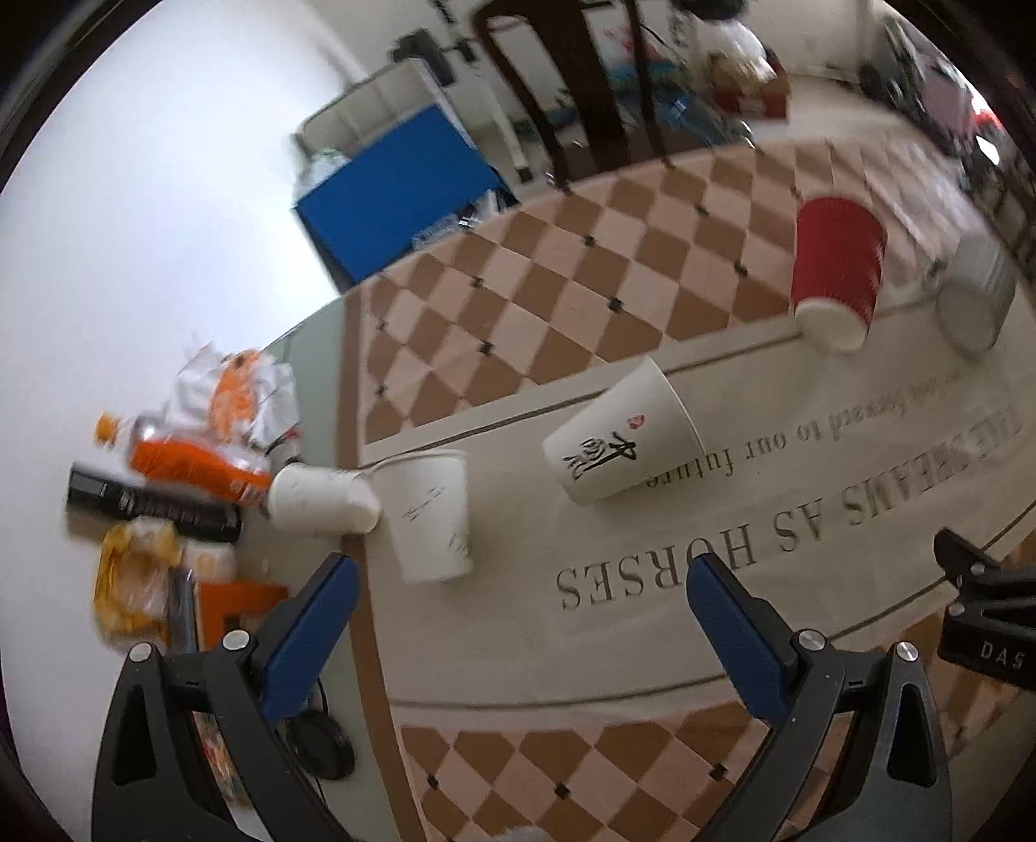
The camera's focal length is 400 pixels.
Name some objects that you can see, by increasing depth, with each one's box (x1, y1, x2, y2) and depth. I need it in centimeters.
1. white paper cup: [543, 358, 704, 505]; 22.3 cm
2. white paper cup: [370, 449, 473, 584]; 26.7 cm
3. orange box: [197, 580, 289, 651]; 28.0 cm
4. white paper cup: [265, 463, 381, 536]; 30.8 cm
5. white orange plastic bag: [164, 344, 298, 454]; 44.4 cm

